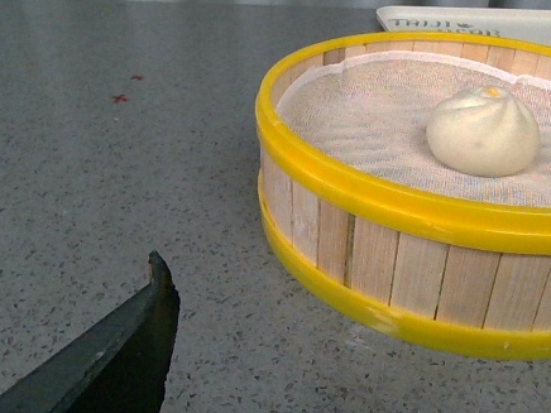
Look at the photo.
What does the bun at (483, 130) measure across?
(A) 4.1cm
(B) 5.7cm
(B)
Find the depth of the yellow-rimmed wooden steamer basket at (440, 262).
(A) 30.0cm
(B) 17.7cm
(B)
which one closer to camera, the bun at (483, 130) or the white cloth liner at (351, 118)?
(A) the white cloth liner
(B) the bun
(B)
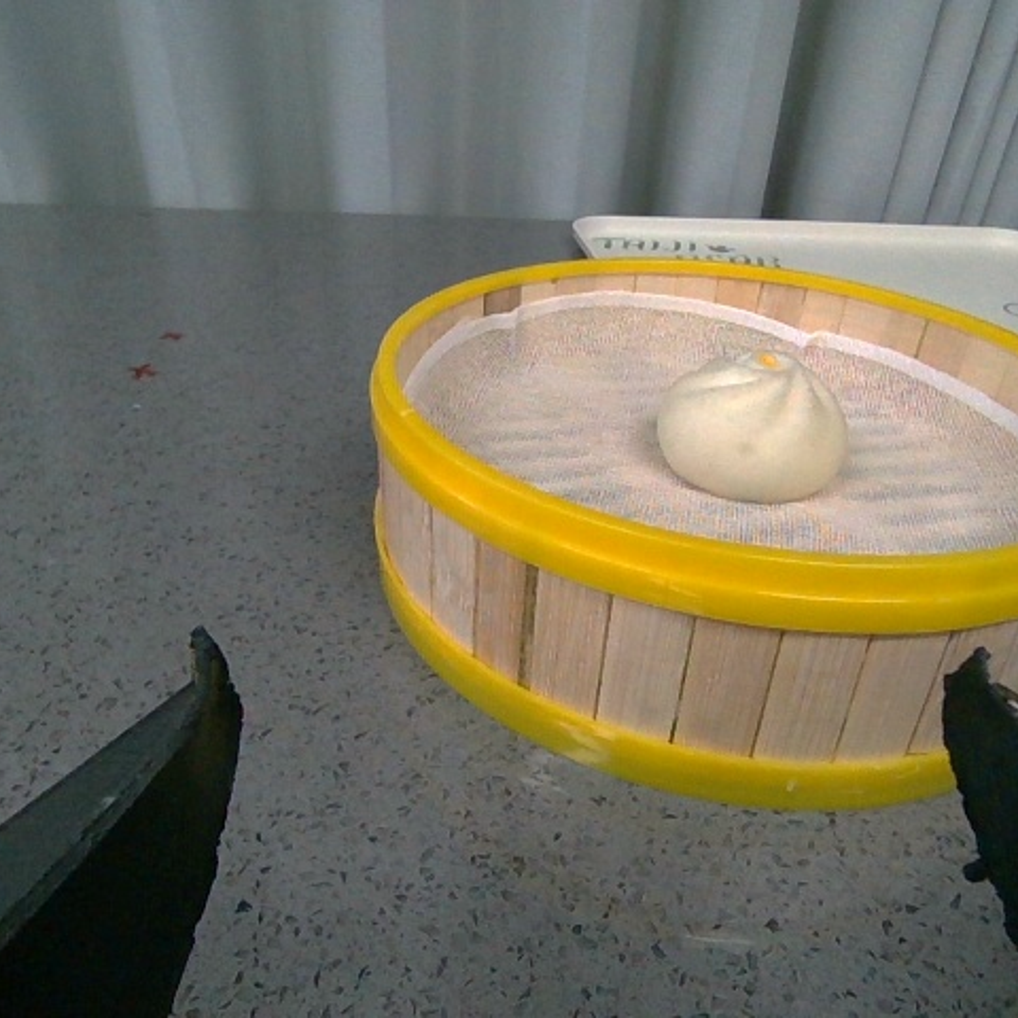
Find the depth of the white cloth liner at (552, 414).
(A) 30.5cm
(B) 13.4cm
(C) 8.9cm
(D) 20.2cm
(A)
which one closer to camera, the bun at (753, 425) or the steamer basket at (531, 616)?
(A) the steamer basket
(B) the bun
(A)
